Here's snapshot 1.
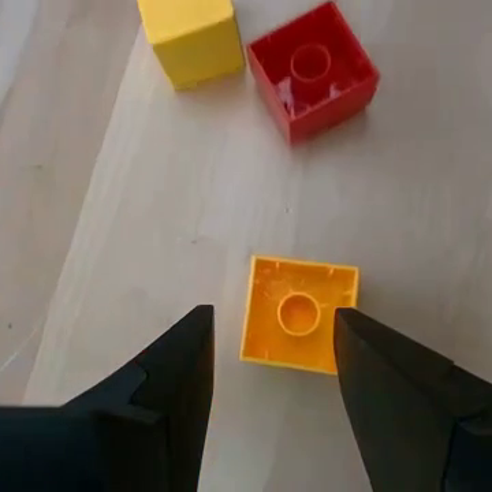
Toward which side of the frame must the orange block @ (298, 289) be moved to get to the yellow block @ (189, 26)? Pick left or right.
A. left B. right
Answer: A.
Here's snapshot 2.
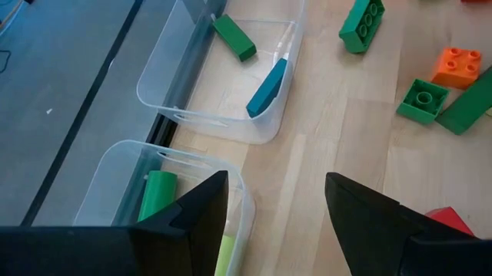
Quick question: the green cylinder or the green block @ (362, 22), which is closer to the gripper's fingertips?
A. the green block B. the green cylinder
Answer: B.
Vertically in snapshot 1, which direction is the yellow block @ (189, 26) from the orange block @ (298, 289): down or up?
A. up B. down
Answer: A.
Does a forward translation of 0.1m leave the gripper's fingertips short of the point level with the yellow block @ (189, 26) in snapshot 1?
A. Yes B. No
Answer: B.
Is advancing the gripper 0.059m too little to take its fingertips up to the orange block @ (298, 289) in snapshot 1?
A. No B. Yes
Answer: A.
